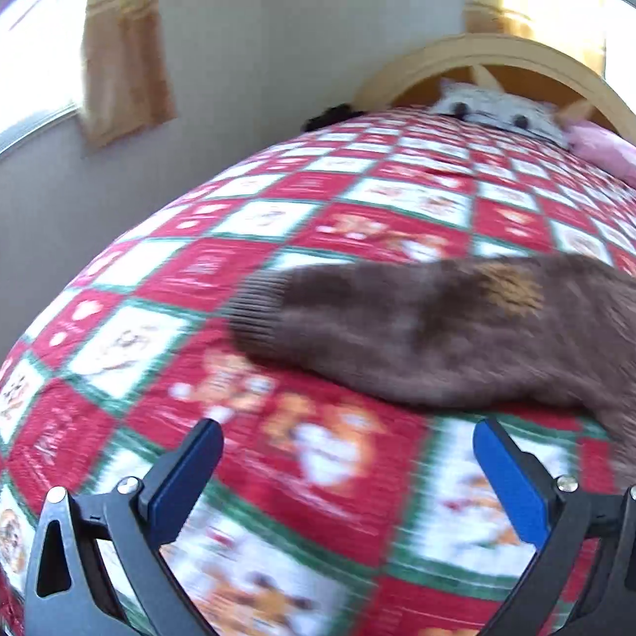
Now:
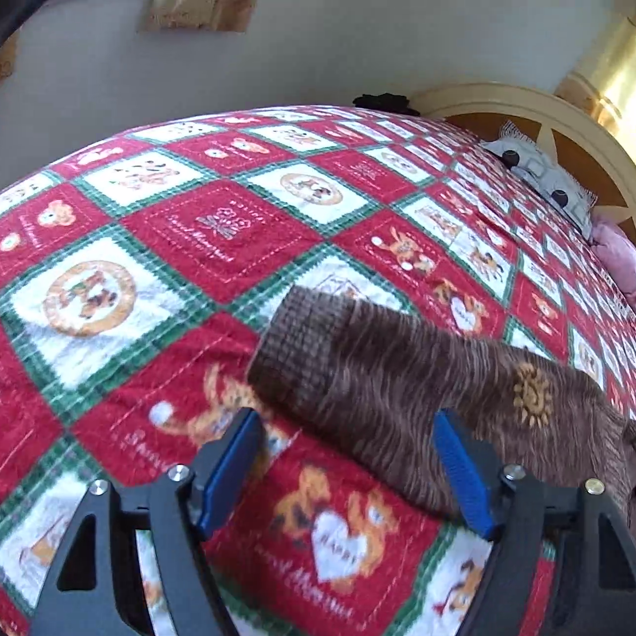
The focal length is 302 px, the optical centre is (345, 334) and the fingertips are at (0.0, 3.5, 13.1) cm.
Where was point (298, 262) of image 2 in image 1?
[263, 268]
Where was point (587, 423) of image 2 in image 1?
[596, 297]
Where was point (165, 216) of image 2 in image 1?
[162, 279]
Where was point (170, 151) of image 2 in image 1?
[154, 237]
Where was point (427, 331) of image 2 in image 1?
[368, 268]
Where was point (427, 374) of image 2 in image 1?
[376, 300]
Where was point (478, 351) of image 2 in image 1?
[428, 269]
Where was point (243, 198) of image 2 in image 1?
[214, 244]
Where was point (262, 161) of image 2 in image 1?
[223, 214]
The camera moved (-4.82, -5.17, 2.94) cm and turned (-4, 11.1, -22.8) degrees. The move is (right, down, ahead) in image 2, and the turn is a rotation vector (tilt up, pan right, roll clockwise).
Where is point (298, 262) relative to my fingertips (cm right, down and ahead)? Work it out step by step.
In image 1: (263, 268)
Lens distortion: small
With the camera's turn undone = (263, 268) rotated by (4, -11.1, 22.8) degrees = (235, 199)
Parallax in x = 235 - 298 = -63 px
Pixels from centre = 235 - 345 = -110 px
Depth = (focal length * move right - pixels from centre * move ahead) / parallax = (302 * (-4.82) - (-110) * 2.94) / (-63) = (-1455.64 - (-323.4)) / (-63) = -1132.24 / (-63) = 18.0 cm
Right of the camera: about -2.9 cm
Down from the camera: about -4.5 cm
From the fingertips = (right, down, depth) - fingertips = (-2.9, -4.5, 18.0) - (0.0, 3.5, 13.1) = (-2.9, -8.0, 4.9) cm
Is that point where the fingertips would close? no
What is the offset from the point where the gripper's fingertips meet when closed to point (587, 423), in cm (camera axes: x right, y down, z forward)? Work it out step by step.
In image 1: (596, 297)
Lens distortion: too large to triangulate
Depth: about 20.7 cm
Right of the camera: about 22.7 cm
Down from the camera: about 8.3 cm
From the fingertips = (right, down, depth) - fingertips = (22.7, 8.3, 20.7) - (0.0, 3.5, 13.1) = (22.7, 4.8, 7.6) cm
Is that point where the fingertips would close? no
